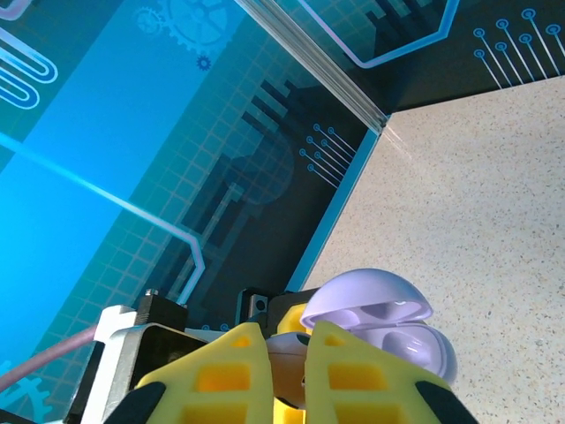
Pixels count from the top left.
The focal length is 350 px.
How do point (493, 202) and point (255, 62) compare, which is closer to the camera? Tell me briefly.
Closer: point (493, 202)
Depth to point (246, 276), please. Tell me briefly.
Close to 801 millimeters.
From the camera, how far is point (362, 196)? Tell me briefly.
Roughly 788 millimeters from the viewpoint.
